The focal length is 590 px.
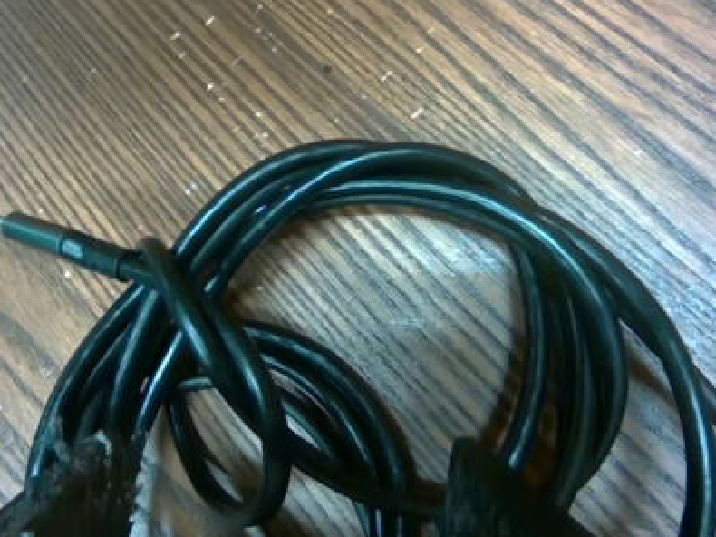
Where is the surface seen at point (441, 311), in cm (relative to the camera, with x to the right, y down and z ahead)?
(1.8, 1.0, 13.6)

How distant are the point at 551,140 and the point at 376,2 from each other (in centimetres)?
5.7

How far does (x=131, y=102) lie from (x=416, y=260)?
0.09m

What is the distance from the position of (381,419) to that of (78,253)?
0.300ft

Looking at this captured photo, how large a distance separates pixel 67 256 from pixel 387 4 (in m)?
0.11

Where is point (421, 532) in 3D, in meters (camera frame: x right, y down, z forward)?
(0.013, 0.057, 0.130)

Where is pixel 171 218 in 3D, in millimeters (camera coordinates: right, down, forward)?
(-50, -13, 152)

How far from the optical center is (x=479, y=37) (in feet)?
0.47

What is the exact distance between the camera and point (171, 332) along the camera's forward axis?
0.425 feet

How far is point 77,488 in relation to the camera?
0.228 feet

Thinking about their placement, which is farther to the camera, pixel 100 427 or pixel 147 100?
pixel 147 100

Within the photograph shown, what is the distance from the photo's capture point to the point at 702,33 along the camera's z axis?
13.5cm

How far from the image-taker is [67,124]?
0.533 ft

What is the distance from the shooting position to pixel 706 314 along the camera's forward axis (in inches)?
4.99

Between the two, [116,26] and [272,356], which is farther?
[116,26]

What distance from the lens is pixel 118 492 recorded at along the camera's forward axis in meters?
0.08

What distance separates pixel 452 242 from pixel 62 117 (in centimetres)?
11.7

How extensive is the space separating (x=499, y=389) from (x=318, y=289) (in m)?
0.05

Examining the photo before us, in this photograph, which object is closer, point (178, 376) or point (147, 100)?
point (178, 376)

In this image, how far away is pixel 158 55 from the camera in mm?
160

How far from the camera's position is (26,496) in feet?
0.21
